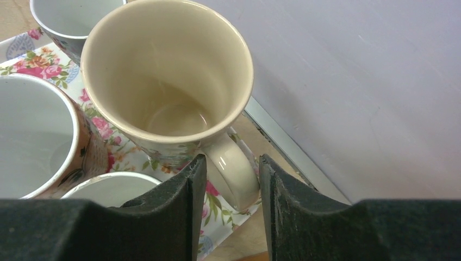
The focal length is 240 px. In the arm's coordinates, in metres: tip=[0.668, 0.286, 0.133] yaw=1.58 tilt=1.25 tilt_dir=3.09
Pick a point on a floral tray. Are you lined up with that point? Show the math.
Floral tray: pixel (31, 56)
Where the gripper would land, going straight down: (232, 158)
Error right in the image ~ -0.206 m
Error up in the image ~ 0.130 m
Image right, in the arm's axes = (cos(yaw), sin(yaw)) = (cos(1.58), sin(1.58)) = (-0.009, 1.000)
Image up, in the arm's axes = (-sin(yaw), cos(yaw)) = (-1.000, -0.009)
Move = error right * image right + error up * image up = -0.206 * (-0.009, 1.000) + 0.130 * (-1.000, -0.009) = (-0.128, -0.207) m
Goal = tip + move = (0.668, 0.286) + (-0.128, -0.207) = (0.540, 0.079) m
Length of the move = sqrt((-0.128)**2 + (-0.207)**2) = 0.243 m
Lined up (within 0.02 m)? 0.243 >= 0.02, so no
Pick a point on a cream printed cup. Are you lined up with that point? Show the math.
Cream printed cup: pixel (167, 63)
Where the gripper would land, going straight down: (232, 158)
Error right in the image ~ -0.048 m
Error up in the image ~ 0.073 m
Image right, in the arm's axes = (cos(yaw), sin(yaw)) = (cos(1.58), sin(1.58)) = (-0.009, 1.000)
Image up, in the arm's axes = (-sin(yaw), cos(yaw)) = (-1.000, -0.009)
Move = error right * image right + error up * image up = -0.048 * (-0.009, 1.000) + 0.073 * (-1.000, -0.009) = (-0.073, -0.049) m
Goal = tip + move = (0.668, 0.286) + (-0.073, -0.049) = (0.595, 0.237) m
Length of the move = sqrt((-0.073)**2 + (-0.049)**2) = 0.088 m
Lined up (within 0.02 m)? 0.088 >= 0.02, so no
